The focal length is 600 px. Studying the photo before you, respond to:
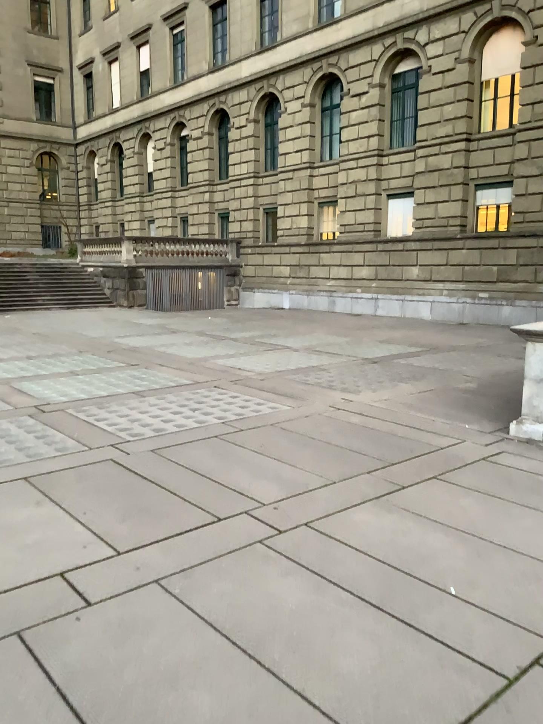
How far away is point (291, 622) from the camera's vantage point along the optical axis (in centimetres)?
292

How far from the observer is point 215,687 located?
8.05 ft

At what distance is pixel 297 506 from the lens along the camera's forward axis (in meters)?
4.32

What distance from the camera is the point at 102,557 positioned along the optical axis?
11.6ft

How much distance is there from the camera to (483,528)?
3.95m

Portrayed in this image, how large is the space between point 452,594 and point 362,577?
1.59 feet

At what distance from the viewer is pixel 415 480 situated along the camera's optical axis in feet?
15.8

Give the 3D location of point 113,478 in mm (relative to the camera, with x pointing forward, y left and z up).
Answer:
(4805, 1259, -992)

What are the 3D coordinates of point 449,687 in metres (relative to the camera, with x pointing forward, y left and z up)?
(2.47, -0.74, -1.37)

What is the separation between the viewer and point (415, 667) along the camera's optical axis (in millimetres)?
2598

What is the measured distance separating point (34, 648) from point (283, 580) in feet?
4.24

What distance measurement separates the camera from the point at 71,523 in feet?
13.1

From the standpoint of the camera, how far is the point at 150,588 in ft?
10.5

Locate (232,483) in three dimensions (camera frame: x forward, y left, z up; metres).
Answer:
(4.75, 0.30, -1.03)

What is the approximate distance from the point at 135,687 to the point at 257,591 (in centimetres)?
90
